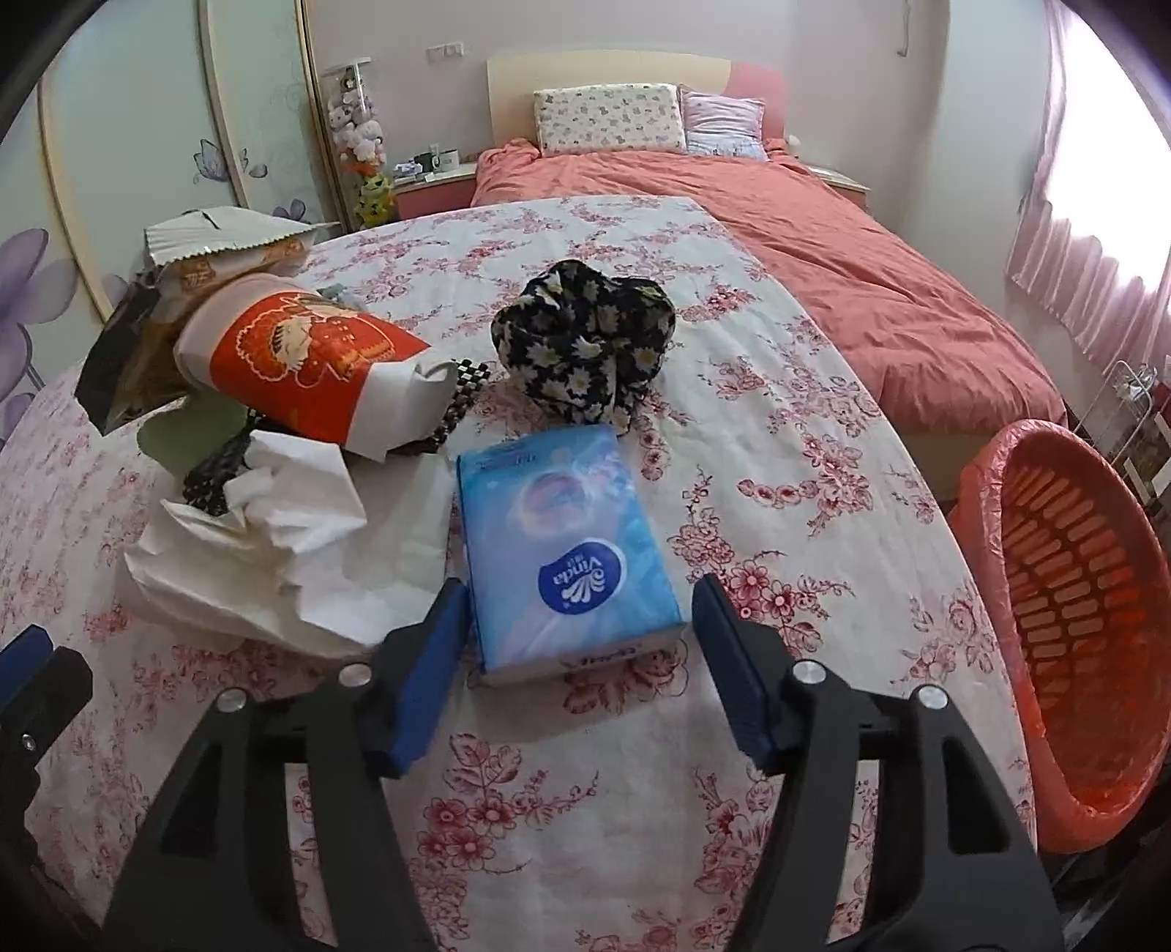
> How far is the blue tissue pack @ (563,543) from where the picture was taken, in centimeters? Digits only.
12.0
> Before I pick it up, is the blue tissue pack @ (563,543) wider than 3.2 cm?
Yes.
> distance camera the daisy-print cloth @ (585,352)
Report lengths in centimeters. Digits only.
13.5
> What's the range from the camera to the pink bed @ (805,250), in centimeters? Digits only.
94.5
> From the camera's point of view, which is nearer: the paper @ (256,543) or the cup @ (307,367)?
paper
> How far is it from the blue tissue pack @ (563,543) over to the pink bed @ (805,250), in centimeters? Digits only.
117.3
